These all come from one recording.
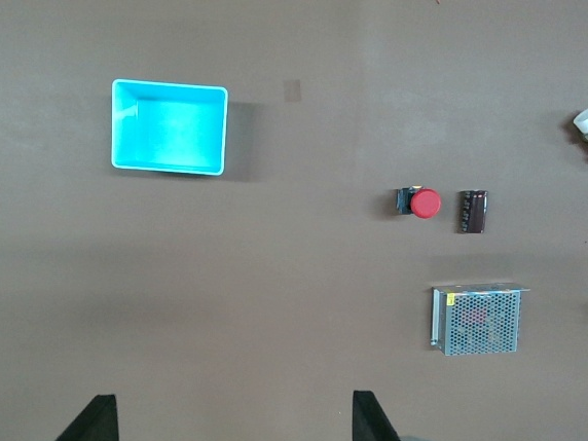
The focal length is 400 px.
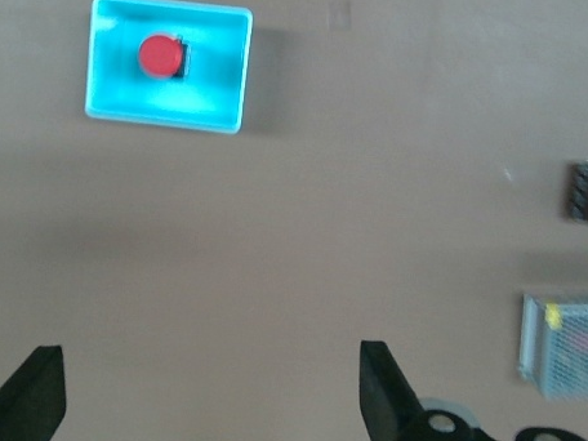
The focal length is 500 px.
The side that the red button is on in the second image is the left.
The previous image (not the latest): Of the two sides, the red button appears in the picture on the right.
